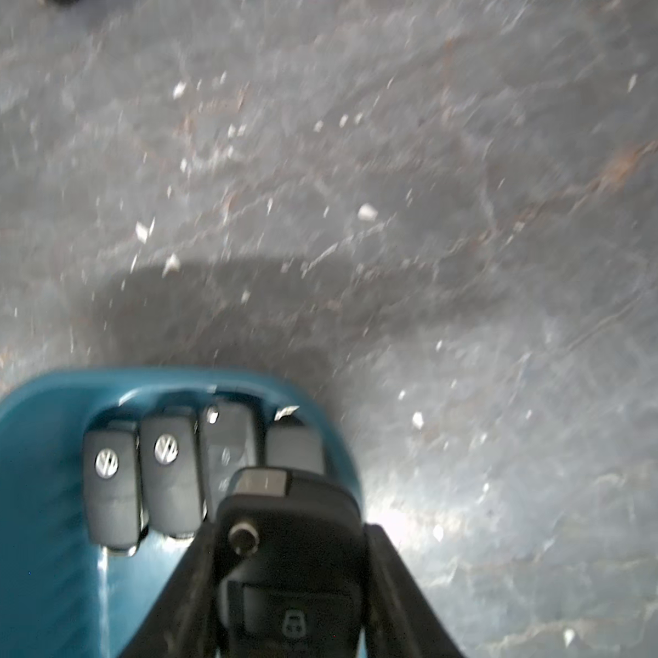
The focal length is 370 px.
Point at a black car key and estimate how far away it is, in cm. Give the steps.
Pixel: (165, 432)
Opposite edges: (164, 414), (176, 537)
Apparent size = √((176 - 164)² + (537 - 414)²) = 124 px
True size ≈ 6.2 cm
Depth = focal length × true size / apparent size = 370 × 6.2 / 124 = 18.5 cm
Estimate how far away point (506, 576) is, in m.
0.192
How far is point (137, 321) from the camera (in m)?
0.213
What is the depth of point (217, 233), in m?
0.205
